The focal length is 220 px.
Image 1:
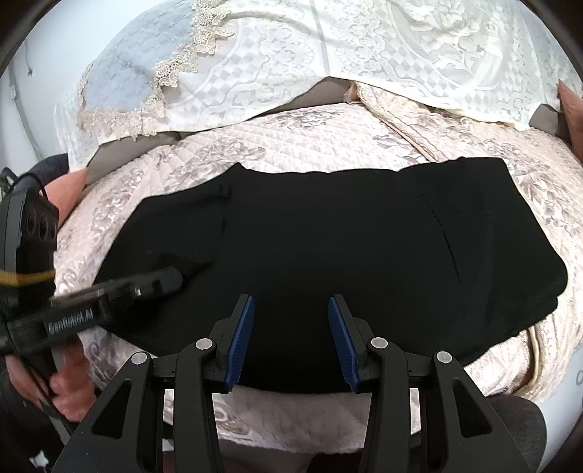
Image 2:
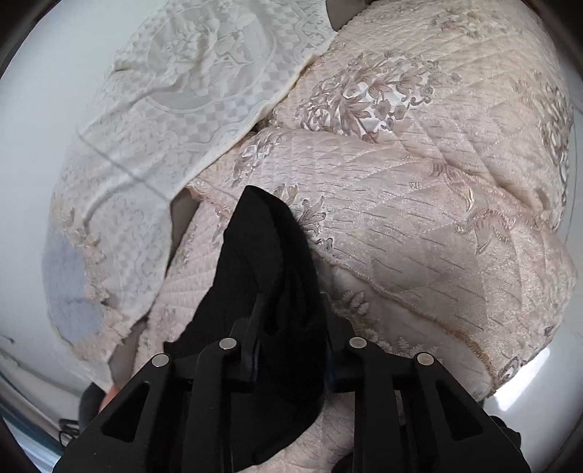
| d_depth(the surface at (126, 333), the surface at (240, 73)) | 169 mm |
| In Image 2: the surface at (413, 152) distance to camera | 166 mm |
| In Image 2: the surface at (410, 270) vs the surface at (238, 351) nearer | The surface at (238, 351) |
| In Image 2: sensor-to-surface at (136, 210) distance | 498 mm |
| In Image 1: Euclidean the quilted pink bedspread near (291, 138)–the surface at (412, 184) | 232 mm |
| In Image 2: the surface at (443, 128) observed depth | 135 mm |
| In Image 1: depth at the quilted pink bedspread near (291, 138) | 343 mm |
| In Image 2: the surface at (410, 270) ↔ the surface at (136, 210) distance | 624 mm |
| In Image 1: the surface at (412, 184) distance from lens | 179 mm |
